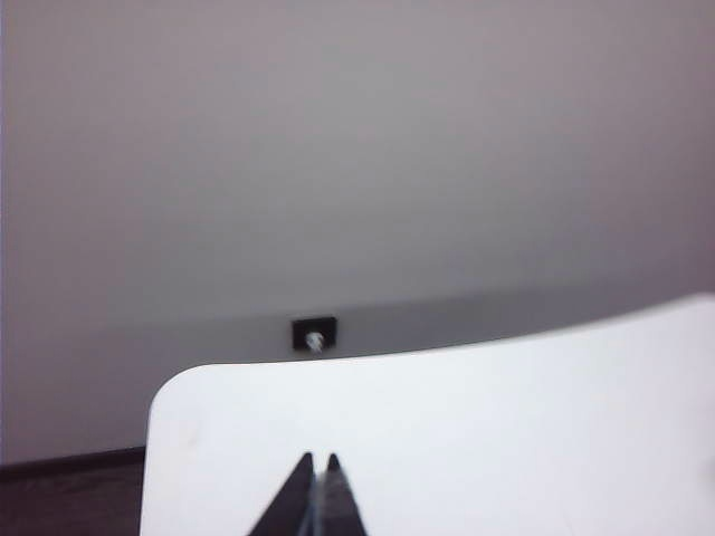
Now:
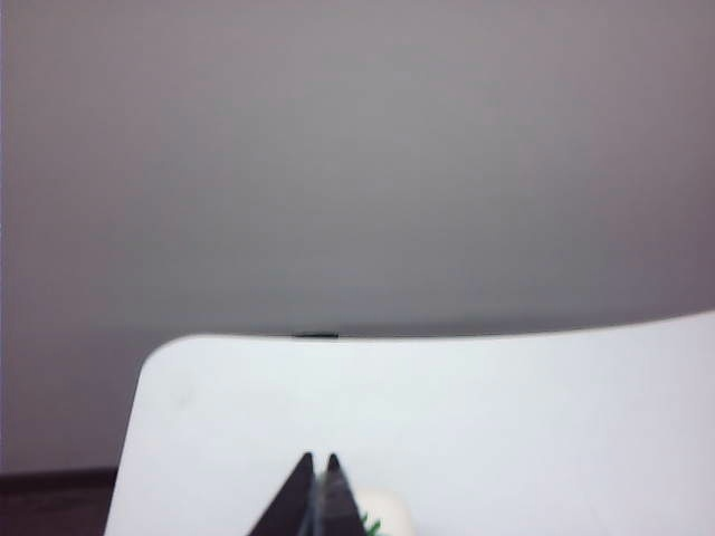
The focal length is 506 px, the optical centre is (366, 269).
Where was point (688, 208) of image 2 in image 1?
[680, 178]
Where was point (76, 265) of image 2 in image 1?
[79, 272]
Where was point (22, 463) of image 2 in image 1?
[48, 448]
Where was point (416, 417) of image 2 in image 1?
[412, 436]
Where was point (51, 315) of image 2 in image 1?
[60, 319]
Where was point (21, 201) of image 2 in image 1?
[18, 217]
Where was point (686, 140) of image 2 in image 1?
[678, 114]
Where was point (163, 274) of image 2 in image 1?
[164, 274]
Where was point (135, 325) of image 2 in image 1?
[142, 322]
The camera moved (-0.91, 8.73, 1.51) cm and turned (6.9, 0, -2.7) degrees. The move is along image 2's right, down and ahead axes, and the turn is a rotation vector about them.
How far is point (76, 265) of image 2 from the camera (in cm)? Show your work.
Same point in image 1: (79, 272)
Lens distortion: small
Without the rotation = (79, 272) rotated by (-6.9, 0, 2.7) degrees = (76, 320)
Shift in y = 320 − 265 = 55 px
Pixels from centre = 320 − 269 = 51 px
Depth = (focal length × move down − pixels from centre × move ahead) ÷ shift = (506 × 8.73 − 51 × 1.51) ÷ 55 = (4417.38 − 77.01) ÷ 55 = 4340.37 ÷ 55 = 78.9 cm
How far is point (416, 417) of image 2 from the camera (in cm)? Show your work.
Same point in image 1: (412, 436)
Lens distortion: small
Without the rotation = (412, 436) rotated by (-6.9, 0, 2.7) degrees = (404, 509)
Shift in y = 509 − 417 = 92 px
Pixels from centre = 509 − 269 = 240 px
Depth = (focal length × move down − pixels from centre × move ahead) ÷ shift = (506 × 8.73 − 240 × 1.51) ÷ 92 = (4417.38 − 362.4) ÷ 92 = 4054.98 ÷ 92 = 44.1 cm
